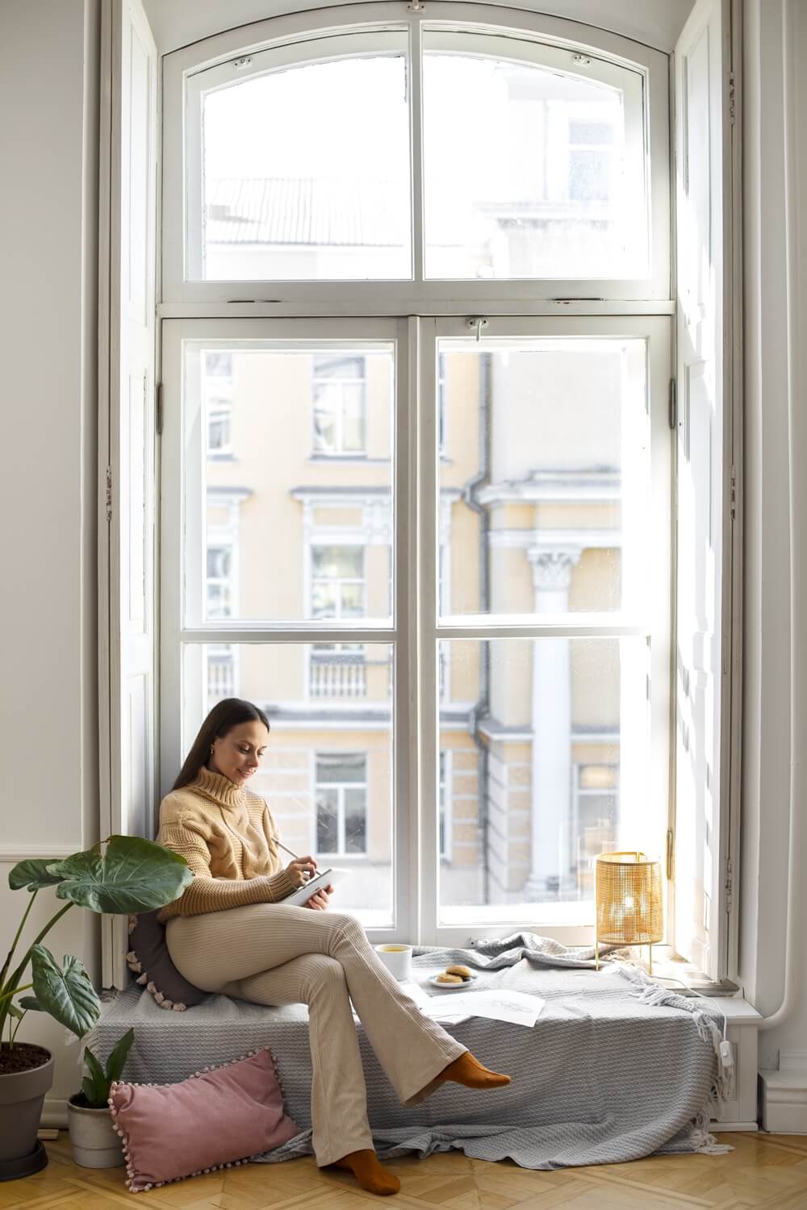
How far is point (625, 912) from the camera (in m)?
3.260
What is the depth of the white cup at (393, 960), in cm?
319.5
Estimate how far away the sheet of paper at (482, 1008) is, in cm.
298.0
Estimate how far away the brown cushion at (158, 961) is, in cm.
306.6
